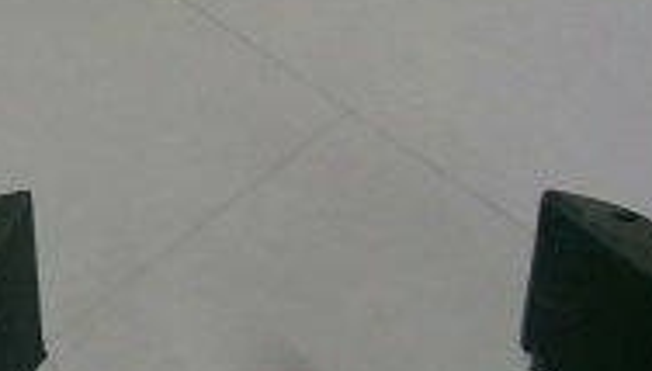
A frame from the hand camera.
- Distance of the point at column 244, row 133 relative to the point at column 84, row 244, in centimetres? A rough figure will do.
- The distance is about 5 centimetres.
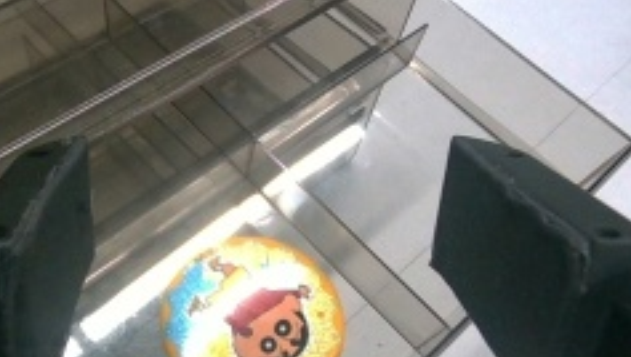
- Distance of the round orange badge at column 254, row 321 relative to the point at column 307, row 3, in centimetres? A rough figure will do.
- The distance is about 8 centimetres.
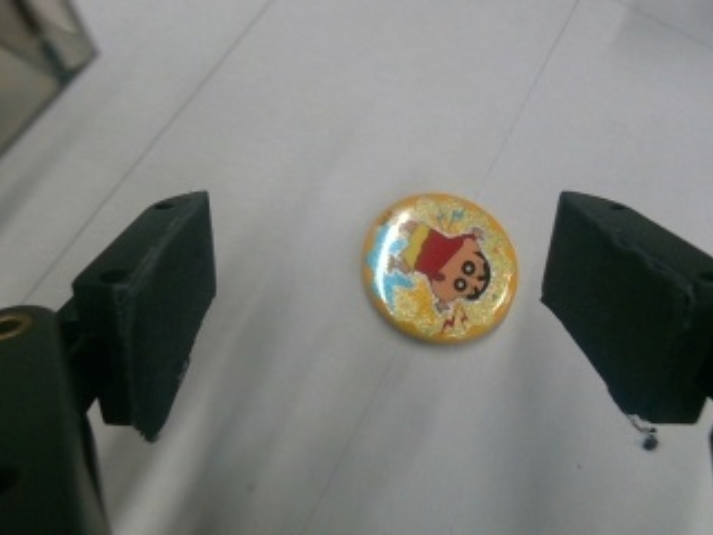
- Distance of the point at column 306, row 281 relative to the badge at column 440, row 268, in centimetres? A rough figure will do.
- The distance is about 4 centimetres.
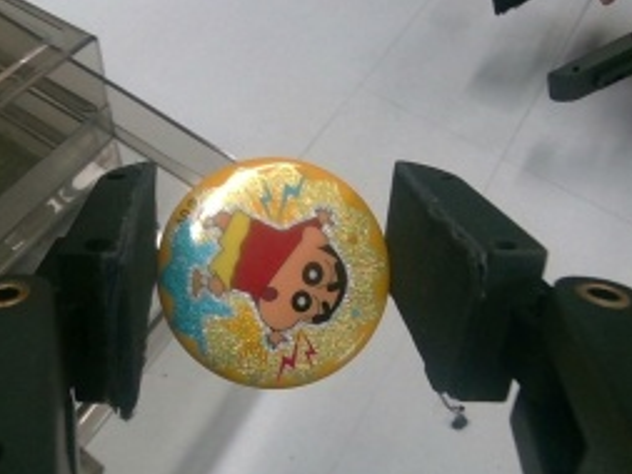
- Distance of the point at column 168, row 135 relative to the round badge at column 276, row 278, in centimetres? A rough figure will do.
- The distance is about 10 centimetres.
